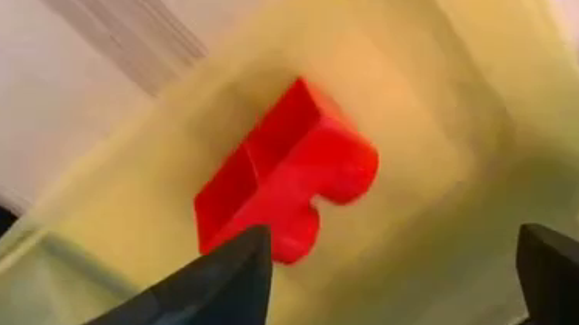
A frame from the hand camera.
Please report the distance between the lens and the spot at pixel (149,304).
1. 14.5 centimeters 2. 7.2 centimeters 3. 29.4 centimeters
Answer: 2.
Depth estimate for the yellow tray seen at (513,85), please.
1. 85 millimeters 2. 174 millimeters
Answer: 2.
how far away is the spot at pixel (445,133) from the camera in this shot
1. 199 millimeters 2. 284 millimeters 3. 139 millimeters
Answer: 1.
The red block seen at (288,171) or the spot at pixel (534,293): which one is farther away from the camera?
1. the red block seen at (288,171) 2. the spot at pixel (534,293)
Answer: 1.
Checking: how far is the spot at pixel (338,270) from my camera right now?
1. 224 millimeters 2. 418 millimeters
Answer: 1.
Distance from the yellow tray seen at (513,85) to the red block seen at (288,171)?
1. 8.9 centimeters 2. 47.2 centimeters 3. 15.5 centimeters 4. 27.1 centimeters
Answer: 1.
